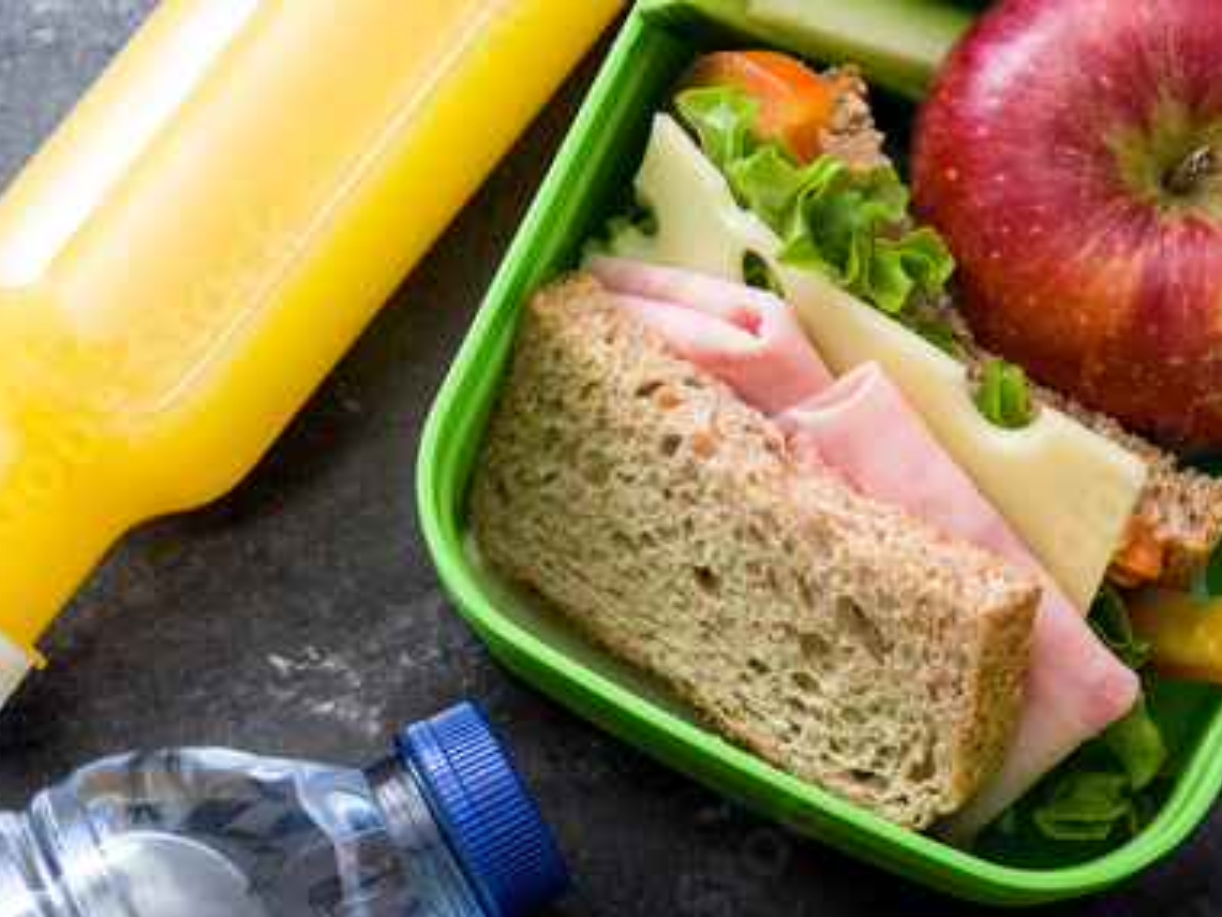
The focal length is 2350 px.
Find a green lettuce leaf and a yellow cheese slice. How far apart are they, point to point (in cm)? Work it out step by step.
Green lettuce leaf: pixel (821, 210), depth ≈ 33.4 cm
Yellow cheese slice: pixel (847, 336), depth ≈ 33.4 cm
Gap in the image plane ≈ 1.8 cm
Depth gap = 33.4 - 33.4 = 0.0 cm
Total distance = √(gap in the image plane² + depth gap²) = √(1.8² + 0.0²) = 1.8 cm
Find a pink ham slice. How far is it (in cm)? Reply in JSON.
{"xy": [889, 474], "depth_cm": 32.9}
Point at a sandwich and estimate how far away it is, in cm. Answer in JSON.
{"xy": [818, 500], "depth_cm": 32.5}
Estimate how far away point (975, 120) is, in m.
0.33
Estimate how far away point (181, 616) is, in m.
0.36
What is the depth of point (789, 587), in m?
0.33
